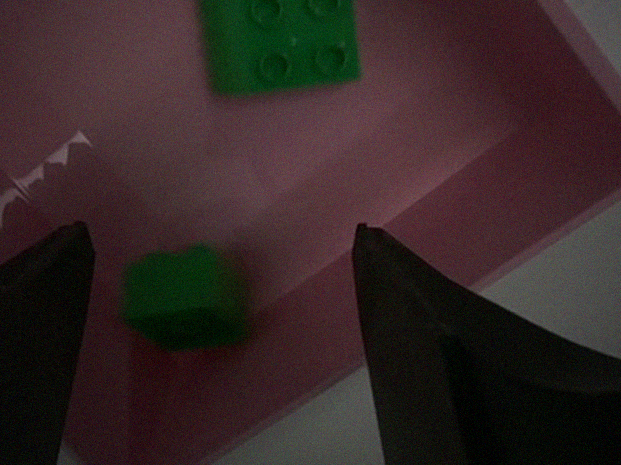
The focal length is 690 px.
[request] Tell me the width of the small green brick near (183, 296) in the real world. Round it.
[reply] 2 inches
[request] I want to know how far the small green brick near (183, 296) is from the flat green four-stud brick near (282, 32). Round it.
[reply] 3 inches
